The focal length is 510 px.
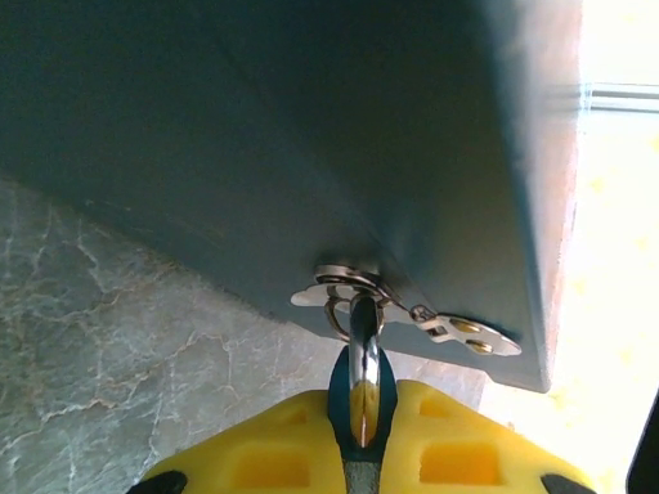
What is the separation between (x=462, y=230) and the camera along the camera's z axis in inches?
2.51

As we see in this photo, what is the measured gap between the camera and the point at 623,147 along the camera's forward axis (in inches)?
25.80

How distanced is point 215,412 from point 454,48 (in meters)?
0.13

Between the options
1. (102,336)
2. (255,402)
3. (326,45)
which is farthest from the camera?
(255,402)

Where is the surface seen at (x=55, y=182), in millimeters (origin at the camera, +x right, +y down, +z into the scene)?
(-44, -10, 83)

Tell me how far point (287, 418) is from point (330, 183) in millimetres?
41

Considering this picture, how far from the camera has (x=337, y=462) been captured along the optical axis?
2.65 inches

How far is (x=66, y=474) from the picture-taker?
0.10 m

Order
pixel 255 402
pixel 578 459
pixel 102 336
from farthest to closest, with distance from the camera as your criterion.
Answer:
pixel 578 459
pixel 255 402
pixel 102 336

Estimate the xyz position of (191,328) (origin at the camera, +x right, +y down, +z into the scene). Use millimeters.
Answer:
(-34, 20, 128)

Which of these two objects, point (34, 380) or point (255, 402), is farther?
point (255, 402)

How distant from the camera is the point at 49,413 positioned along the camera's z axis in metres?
0.10

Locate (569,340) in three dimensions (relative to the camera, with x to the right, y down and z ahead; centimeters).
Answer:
(29.5, 11.5, 60.9)

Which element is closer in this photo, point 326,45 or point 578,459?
point 326,45

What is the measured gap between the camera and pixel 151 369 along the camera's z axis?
0.388 feet

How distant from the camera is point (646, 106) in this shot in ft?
2.11

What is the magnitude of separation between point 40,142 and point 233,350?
8.7 centimetres

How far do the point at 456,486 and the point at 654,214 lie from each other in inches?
26.93

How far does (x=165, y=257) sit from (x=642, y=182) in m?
0.69

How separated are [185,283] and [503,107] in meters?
0.10

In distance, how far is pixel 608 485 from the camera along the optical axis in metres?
0.55

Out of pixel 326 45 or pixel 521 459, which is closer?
pixel 326 45

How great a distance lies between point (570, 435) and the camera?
577 mm
